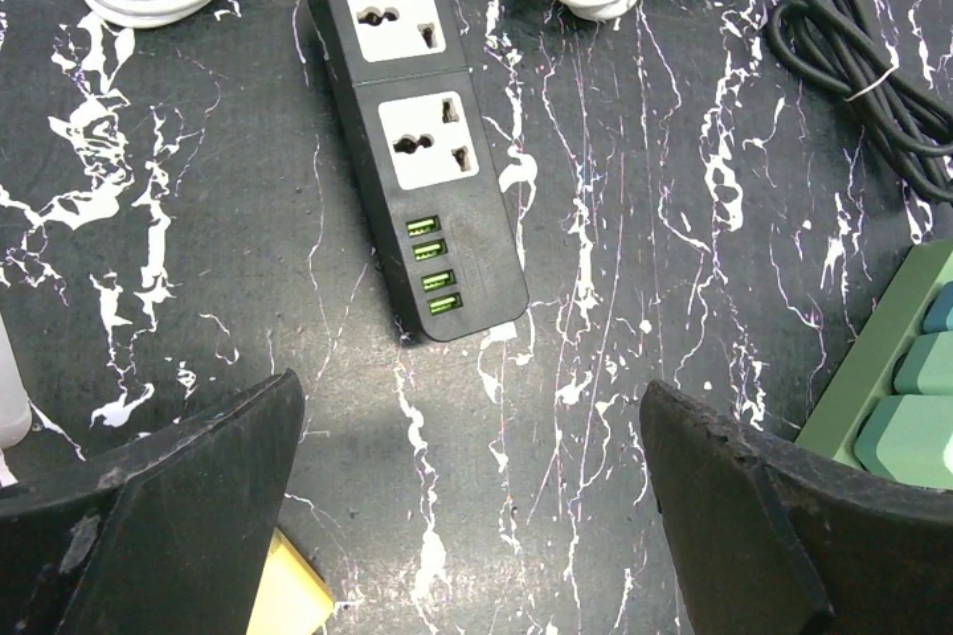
Prompt: Horizontal direction for moving the yellow block seen at x=293, y=609 to the teal plug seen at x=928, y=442? (left/right)
Response: right

Prompt: Which way does the yellow block seen at x=293, y=609 have to go in the picture to reach the teal plug? Up or down?
Response: up

Prompt: Would 1.2 inches of travel straight ahead put the fingertips further forward than the teal plug?
Response: no

